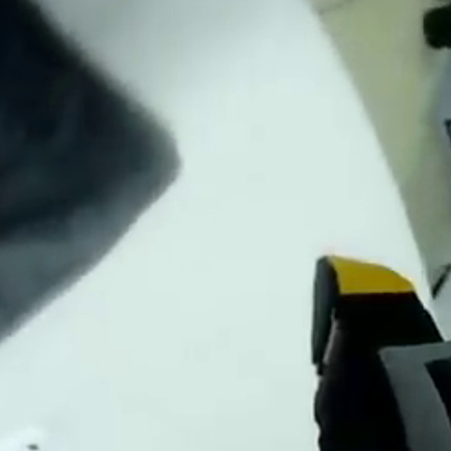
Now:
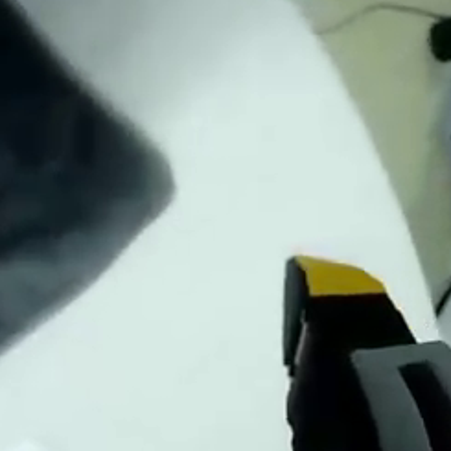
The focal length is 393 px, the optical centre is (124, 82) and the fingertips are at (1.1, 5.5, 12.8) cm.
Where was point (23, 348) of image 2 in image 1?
[30, 328]
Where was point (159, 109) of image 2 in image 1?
[163, 86]
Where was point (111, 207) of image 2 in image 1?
[119, 182]
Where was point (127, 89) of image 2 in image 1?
[132, 65]
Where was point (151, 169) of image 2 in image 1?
[156, 144]
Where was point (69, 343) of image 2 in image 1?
[75, 322]
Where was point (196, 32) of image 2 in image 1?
[199, 9]
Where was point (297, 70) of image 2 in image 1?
[301, 55]
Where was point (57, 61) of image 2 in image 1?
[63, 38]
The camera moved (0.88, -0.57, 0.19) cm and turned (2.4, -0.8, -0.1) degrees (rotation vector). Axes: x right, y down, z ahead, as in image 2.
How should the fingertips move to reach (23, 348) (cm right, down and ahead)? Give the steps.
In image 1: (30, 328)
Lens distortion: too large to triangulate
Depth ≈ 24.4 cm
Right of the camera ≈ -7.8 cm
Down from the camera ≈ 20.5 cm
Offset = (right, down, depth) - fingertips = (-7.8, 20.5, 24.4) - (1.1, 5.5, 12.8) = (-8.9, 15.0, 11.6) cm
Between the fingers? no
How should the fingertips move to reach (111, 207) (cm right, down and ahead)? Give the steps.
In image 1: (119, 182)
Lens distortion: small
With the camera's turn undone = (119, 182) rotated by (-2.4, 0.8, 0.1) degrees = (124, 200)
Parallax in x = 124 - 111 = 13 px
Pixels from centre = 124 - 124 = 0 px
Depth = (focal length × move right - pixels from centre × move ahead) / parallax = (393 × 0.88 - 0 × 0.19) / 13 = (345.84 - 0) / 13 = 345.84 / 13 = 26.6 cm
Right of the camera ≈ -0.9 cm
Down from the camera ≈ 8.7 cm
Offset = (right, down, depth) - fingertips = (-0.9, 8.7, 26.6) - (1.1, 5.5, 12.8) = (-2.0, 3.2, 13.8) cm
Between the fingers? no
